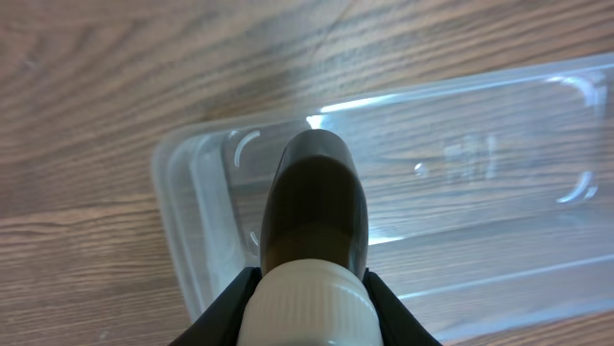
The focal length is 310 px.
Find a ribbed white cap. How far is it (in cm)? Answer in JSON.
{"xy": [310, 306], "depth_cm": 6.4}
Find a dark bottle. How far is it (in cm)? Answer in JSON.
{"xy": [314, 222], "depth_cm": 9.2}
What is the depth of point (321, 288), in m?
0.068
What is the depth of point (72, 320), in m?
0.257
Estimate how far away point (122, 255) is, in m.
0.246
